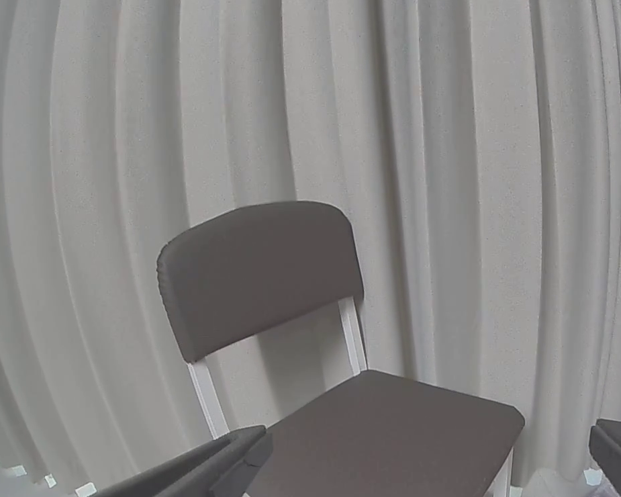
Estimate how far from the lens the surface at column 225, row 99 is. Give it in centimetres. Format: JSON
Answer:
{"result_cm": 69.8}
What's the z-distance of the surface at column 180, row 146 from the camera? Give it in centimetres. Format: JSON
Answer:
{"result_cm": 78.7}
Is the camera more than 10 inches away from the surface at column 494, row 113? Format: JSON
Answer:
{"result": true}
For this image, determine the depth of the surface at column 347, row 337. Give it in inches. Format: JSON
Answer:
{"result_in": 30.8}
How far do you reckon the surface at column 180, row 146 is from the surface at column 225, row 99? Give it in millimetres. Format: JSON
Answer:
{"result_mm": 163}
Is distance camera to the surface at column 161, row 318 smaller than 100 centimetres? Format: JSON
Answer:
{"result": true}
